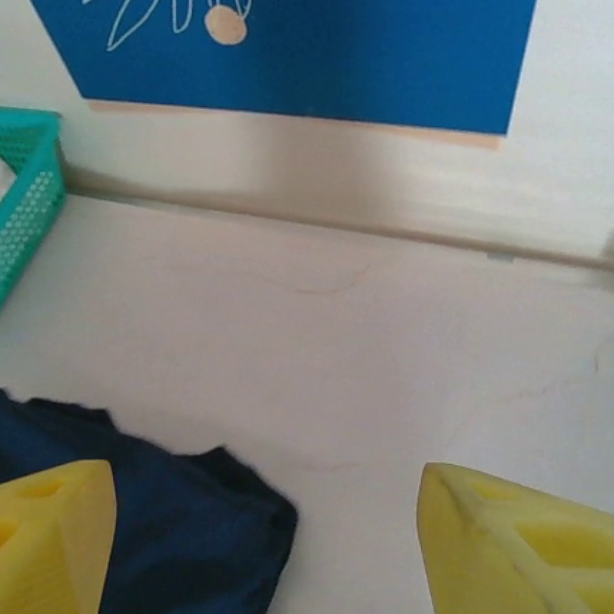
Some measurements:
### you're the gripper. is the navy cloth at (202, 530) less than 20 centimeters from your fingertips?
no

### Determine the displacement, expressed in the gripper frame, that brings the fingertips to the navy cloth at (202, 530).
left by 4.7 centimeters; down by 28.6 centimeters; forward by 23.0 centimeters

